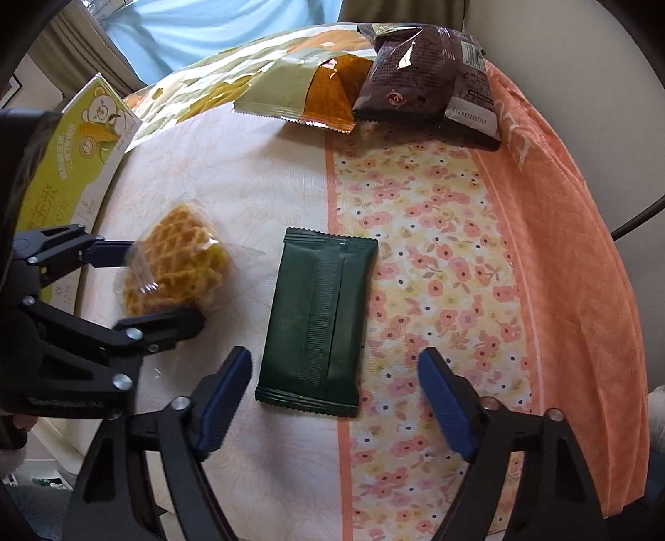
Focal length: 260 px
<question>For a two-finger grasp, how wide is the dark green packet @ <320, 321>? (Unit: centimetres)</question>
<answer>4.9 cm</answer>
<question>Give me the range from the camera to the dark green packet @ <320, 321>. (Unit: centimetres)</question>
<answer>12.6 cm</answer>
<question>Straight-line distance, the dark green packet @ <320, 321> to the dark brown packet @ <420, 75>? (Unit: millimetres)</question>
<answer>167 mm</answer>
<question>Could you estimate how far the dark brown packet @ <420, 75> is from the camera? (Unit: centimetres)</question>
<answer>11.7 cm</answer>
